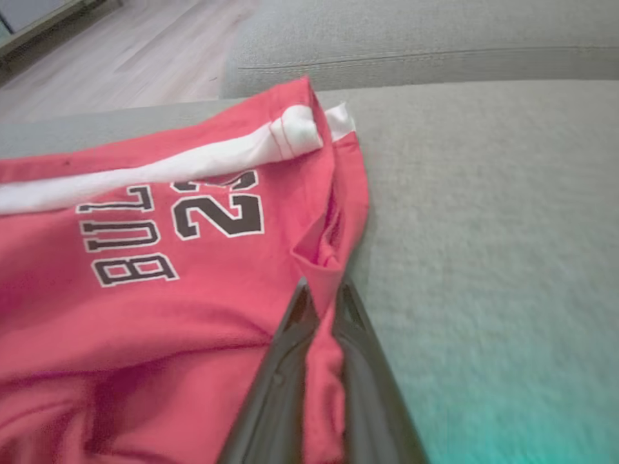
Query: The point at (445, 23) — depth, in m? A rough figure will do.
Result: 0.32 metres
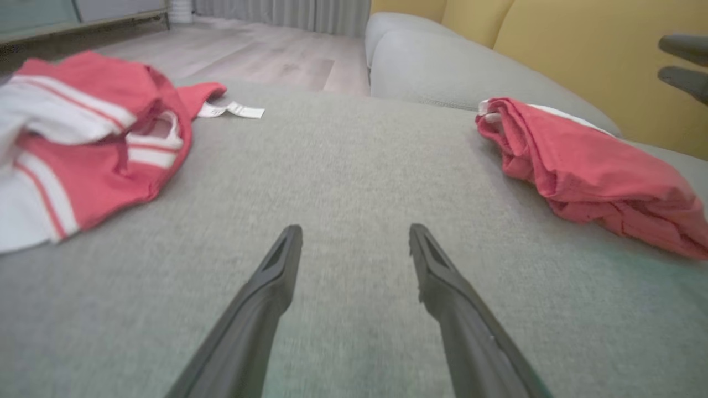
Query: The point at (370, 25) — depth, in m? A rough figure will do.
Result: 2.01 metres
